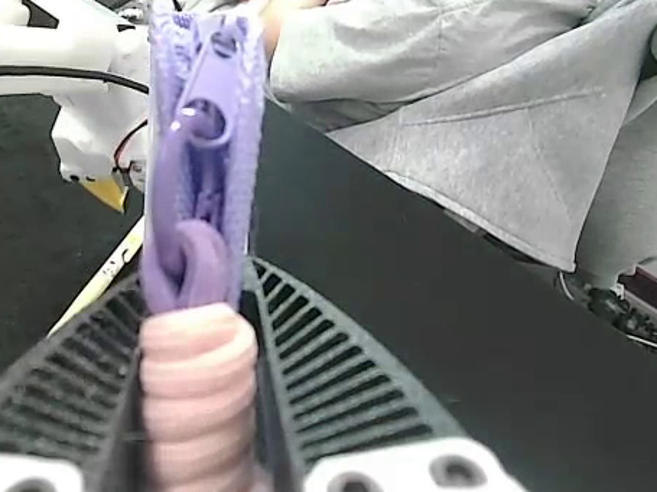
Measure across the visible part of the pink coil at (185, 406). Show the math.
Real span ≈ 1.8 cm
Opposite edges: (143, 406), (253, 406)
Span in the image = 253 - 143 = 110 px
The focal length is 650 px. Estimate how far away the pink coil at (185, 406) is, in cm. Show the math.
Distance = focal length × real span / span in the image = 650 × 1.8 / 110 = 10.6 cm
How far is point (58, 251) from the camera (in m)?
0.438
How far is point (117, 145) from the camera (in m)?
0.361
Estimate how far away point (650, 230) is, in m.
0.721
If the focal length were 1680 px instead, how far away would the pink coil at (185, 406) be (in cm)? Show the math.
Distance = focal length × real span / span in the image = 1680 × 1.8 / 110 = 27.5 cm
